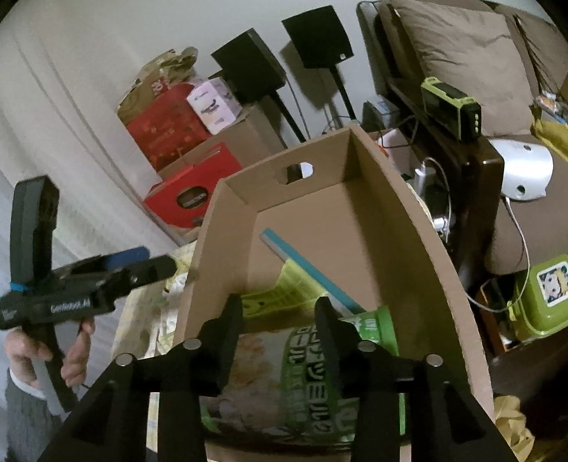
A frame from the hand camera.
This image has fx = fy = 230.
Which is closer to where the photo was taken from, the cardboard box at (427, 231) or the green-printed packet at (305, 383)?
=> The green-printed packet
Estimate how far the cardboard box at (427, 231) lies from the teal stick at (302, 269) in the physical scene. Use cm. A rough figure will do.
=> Around 16 cm
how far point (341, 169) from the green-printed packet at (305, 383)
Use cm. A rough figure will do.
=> Around 31 cm
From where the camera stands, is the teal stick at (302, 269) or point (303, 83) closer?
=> The teal stick at (302, 269)
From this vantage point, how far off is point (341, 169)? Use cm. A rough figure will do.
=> Around 35 cm
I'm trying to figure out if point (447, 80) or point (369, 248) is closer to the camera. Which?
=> Point (369, 248)
